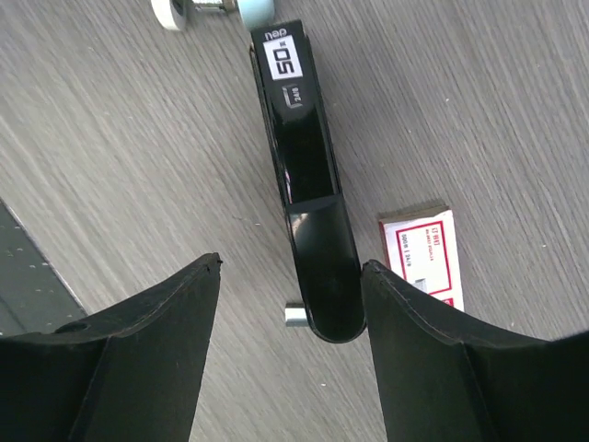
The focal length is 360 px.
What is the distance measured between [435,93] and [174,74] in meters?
0.14

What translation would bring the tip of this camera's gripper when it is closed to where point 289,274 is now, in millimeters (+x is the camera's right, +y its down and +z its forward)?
(-1, 15, 70)

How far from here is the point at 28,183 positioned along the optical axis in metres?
0.21

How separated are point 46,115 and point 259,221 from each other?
13.2cm

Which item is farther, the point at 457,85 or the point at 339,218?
the point at 457,85

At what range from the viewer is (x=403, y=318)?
0.290 feet

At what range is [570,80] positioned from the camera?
0.636 feet

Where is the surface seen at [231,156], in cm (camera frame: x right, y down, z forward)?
(-3.6, -3.6, 20.3)

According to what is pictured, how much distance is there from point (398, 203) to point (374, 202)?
14mm

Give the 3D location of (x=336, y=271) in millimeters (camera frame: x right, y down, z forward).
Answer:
(17, 21, 151)

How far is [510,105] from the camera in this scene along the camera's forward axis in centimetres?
19.7

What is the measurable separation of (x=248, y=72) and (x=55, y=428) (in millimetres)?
179

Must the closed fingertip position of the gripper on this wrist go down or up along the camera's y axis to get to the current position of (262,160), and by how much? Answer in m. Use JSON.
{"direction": "up", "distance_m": 0.052}

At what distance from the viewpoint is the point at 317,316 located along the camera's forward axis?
15.2cm

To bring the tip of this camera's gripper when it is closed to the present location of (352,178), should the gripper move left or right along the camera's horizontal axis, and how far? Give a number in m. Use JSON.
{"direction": "right", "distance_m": 0.035}

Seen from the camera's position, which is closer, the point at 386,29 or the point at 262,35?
the point at 262,35

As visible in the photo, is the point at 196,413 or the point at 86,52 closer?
the point at 86,52

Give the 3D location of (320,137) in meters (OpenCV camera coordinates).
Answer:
(0.011, -0.036, 0.156)

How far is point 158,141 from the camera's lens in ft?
0.66

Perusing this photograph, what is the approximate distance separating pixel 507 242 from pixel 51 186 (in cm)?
27.0

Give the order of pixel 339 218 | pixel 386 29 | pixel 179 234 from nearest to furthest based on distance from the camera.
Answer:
pixel 339 218 < pixel 386 29 < pixel 179 234

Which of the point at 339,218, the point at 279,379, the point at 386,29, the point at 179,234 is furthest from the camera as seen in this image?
the point at 279,379

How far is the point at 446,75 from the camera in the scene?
19.3cm

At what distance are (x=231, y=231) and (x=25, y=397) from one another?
0.17 meters

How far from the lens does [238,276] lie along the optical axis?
0.719 feet

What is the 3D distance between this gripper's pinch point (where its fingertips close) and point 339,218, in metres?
0.03

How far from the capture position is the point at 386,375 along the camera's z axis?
4.19 inches
